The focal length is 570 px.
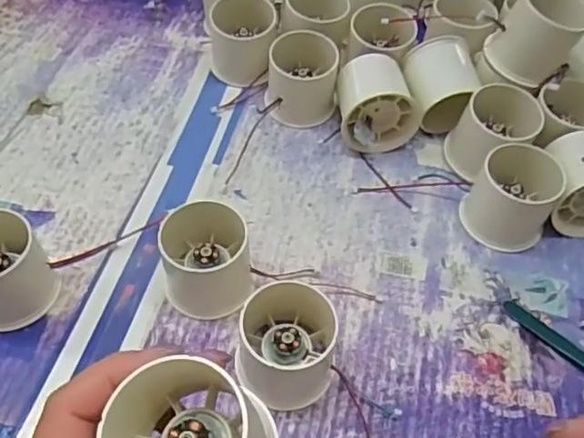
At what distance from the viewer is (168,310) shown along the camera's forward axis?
1.153 feet

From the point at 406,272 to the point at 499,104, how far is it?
0.499 ft

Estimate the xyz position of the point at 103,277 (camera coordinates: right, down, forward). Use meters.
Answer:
(-0.120, 0.037, 0.363)

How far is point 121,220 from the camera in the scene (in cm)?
39.2

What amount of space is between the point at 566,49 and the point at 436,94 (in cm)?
9.2

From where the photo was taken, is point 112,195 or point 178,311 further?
point 112,195

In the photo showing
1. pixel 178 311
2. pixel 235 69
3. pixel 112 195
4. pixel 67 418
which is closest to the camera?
pixel 67 418

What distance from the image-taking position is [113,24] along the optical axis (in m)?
0.517

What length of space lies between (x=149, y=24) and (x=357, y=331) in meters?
0.340

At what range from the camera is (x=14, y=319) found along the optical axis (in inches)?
13.29

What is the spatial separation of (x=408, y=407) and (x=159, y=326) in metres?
0.152

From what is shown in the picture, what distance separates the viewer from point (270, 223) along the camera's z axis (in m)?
0.392

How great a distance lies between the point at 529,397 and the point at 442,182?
0.156 metres

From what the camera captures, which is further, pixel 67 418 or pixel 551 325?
pixel 551 325

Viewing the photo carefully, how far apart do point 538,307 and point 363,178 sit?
0.479 ft

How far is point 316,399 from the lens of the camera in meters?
0.319

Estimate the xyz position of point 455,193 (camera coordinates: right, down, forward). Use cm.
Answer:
(11.8, -1.9, 41.2)

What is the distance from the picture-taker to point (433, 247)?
1.261ft

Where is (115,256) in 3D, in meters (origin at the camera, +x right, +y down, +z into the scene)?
(-0.114, 0.025, 0.372)

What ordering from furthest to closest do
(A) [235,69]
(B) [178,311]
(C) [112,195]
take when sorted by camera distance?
1. (A) [235,69]
2. (C) [112,195]
3. (B) [178,311]

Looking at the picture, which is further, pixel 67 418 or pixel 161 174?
pixel 161 174

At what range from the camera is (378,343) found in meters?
0.343

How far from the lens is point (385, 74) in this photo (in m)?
0.426
